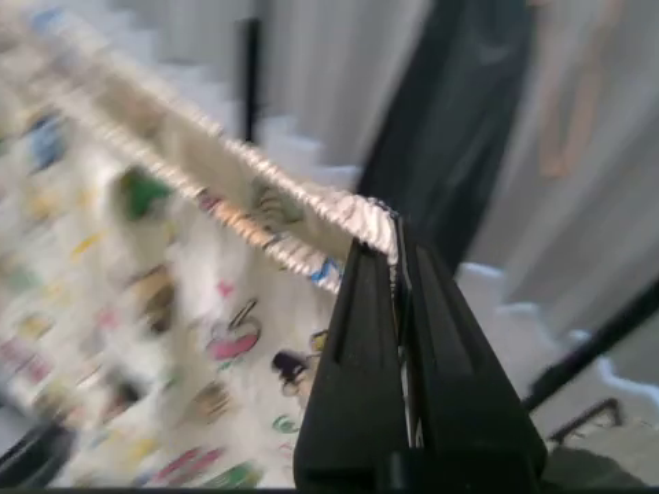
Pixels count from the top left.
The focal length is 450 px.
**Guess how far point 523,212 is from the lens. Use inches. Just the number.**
49.0

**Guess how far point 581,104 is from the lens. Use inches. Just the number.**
39.2

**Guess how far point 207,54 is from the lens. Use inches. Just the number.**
72.4

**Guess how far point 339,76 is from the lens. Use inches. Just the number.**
57.6

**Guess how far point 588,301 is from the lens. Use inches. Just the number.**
46.3

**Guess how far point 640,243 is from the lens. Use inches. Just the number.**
40.8

